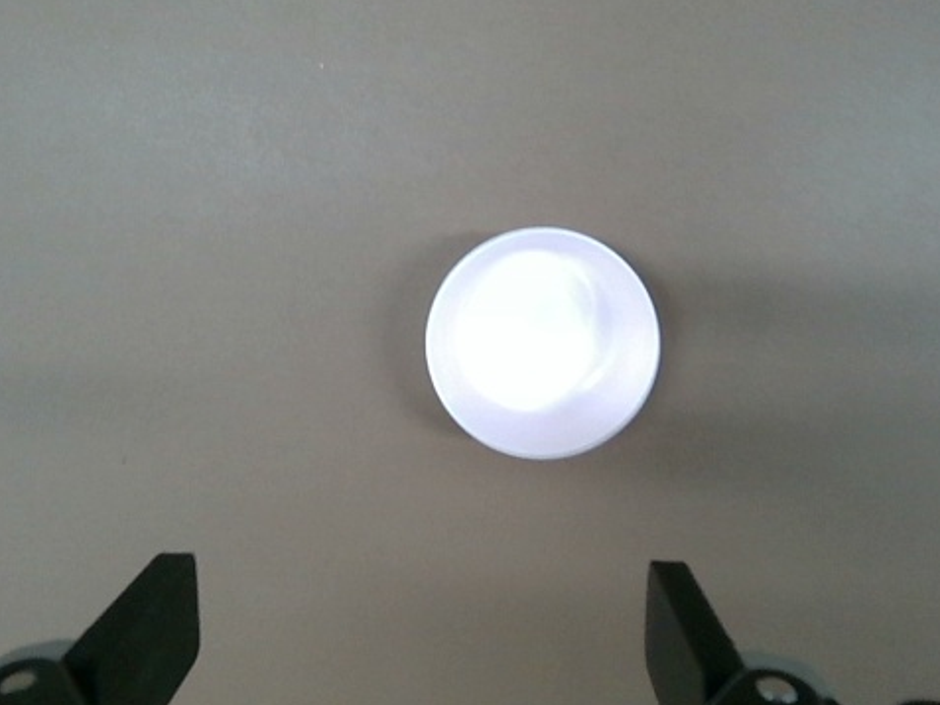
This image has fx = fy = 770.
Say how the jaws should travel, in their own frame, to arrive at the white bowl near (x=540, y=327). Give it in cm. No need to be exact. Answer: right by 5 centimetres, up by 3 centimetres and forward by 27 centimetres
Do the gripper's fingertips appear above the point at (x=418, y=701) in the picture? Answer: yes
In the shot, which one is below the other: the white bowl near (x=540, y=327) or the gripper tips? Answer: the gripper tips
